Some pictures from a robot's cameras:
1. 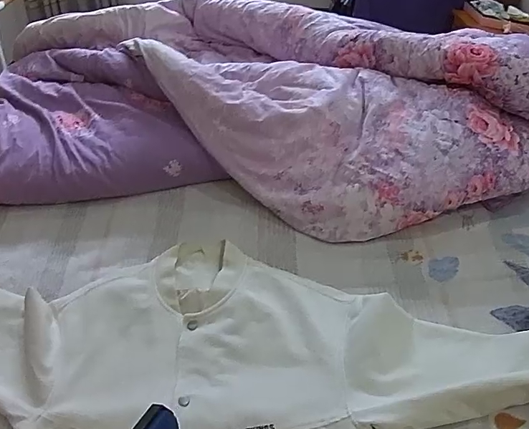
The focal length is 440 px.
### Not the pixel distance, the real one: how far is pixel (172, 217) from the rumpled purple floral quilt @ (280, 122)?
around 28.9 centimetres

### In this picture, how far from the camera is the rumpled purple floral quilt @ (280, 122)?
around 89.2 centimetres

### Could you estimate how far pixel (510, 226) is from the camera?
around 86.0 centimetres

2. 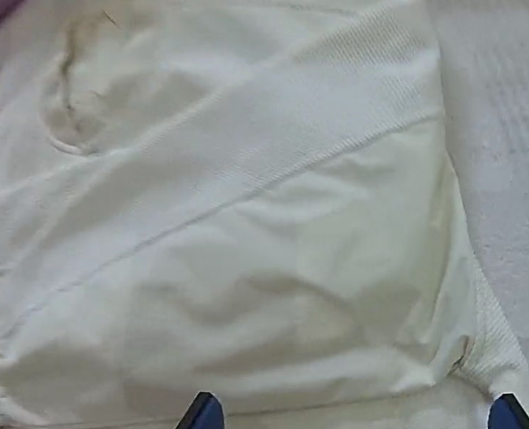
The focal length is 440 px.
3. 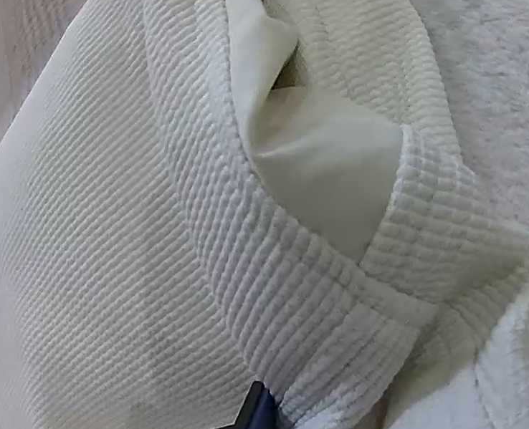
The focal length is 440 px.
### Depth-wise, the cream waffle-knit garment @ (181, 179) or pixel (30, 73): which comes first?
the cream waffle-knit garment @ (181, 179)

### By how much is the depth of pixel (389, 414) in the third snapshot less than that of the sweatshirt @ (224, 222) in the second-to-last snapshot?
21.0 centimetres

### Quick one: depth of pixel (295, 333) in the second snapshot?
around 27.8 centimetres

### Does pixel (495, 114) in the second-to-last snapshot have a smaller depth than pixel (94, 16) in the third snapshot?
no

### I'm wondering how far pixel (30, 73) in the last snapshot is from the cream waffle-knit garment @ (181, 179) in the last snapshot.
around 24.4 centimetres

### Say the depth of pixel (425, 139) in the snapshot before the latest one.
around 28.7 centimetres

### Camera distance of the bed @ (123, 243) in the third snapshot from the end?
around 87.5 centimetres

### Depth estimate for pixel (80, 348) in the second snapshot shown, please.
around 32.3 centimetres

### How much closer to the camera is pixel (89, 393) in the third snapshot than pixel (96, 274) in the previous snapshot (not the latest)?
18.0 centimetres

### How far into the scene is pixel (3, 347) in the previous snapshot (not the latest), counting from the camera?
around 37.3 centimetres

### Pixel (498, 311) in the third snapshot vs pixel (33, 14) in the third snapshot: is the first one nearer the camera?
yes

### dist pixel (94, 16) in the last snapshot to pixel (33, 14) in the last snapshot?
around 21.1 centimetres

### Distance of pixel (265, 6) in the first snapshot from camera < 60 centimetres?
no

